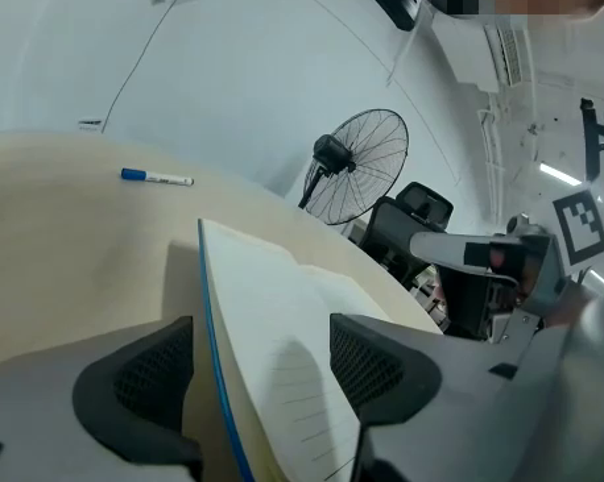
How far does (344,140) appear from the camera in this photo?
1.12m

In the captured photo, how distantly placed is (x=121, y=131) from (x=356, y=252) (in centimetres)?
152.2

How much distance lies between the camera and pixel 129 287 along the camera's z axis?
0.12 metres

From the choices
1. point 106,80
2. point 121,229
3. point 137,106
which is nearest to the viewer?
point 121,229

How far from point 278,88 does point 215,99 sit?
0.47 m

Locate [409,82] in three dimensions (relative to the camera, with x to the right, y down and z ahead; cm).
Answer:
(124.3, -164.1, 166.9)

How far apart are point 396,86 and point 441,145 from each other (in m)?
1.35

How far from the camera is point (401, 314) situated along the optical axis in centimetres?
39.7

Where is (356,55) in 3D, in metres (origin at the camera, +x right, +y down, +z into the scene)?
(0.548, -1.550, 1.285)

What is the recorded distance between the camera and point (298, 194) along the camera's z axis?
5.875 feet

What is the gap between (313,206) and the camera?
1.24m

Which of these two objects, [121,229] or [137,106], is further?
[137,106]

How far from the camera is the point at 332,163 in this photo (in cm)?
108.1

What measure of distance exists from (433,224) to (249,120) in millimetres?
1388

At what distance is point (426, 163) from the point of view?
98.06 inches

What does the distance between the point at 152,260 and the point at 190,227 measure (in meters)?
0.10

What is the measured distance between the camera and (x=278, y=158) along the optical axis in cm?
150.2

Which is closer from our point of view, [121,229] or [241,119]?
[121,229]

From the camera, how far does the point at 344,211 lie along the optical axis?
3.978 feet

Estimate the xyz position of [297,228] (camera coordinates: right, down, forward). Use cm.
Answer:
(-1.2, -3.3, 53.1)

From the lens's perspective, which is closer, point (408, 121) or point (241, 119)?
point (241, 119)

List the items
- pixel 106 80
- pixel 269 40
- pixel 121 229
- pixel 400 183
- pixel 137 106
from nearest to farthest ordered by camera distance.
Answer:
pixel 121 229, pixel 106 80, pixel 137 106, pixel 269 40, pixel 400 183

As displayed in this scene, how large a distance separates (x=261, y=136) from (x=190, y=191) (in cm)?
120.7
